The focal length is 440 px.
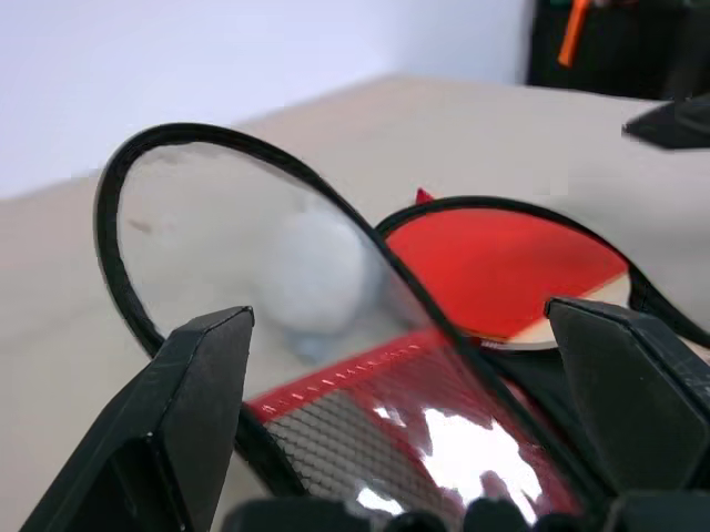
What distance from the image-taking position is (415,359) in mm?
174

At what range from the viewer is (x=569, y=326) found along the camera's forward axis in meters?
0.10

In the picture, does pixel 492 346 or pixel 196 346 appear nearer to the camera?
pixel 196 346

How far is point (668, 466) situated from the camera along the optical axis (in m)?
0.07

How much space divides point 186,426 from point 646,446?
72 mm

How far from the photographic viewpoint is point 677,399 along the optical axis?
0.206 ft

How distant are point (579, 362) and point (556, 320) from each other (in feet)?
0.04

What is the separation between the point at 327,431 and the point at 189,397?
3.30 inches

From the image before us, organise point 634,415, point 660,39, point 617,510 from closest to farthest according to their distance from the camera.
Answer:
point 617,510
point 634,415
point 660,39

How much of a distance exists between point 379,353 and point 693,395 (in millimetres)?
117

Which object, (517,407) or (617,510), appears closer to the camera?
(617,510)

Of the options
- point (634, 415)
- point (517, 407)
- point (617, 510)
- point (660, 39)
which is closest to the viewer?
point (617, 510)

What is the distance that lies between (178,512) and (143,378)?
0.02m

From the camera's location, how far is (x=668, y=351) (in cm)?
6.9

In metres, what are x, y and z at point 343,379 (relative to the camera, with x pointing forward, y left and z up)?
(0.157, 0.004, -0.040)

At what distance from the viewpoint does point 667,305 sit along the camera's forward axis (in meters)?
0.23

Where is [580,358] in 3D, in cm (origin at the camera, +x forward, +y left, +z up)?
(8.9, -4.6, -1.9)

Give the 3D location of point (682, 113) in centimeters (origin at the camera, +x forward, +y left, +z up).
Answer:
(21.9, -16.6, 7.9)

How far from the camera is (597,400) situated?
8.2 centimetres

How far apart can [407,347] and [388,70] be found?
75.3cm

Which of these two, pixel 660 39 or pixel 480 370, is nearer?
pixel 480 370

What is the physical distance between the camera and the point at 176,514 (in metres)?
0.06

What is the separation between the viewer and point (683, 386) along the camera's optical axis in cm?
6.3
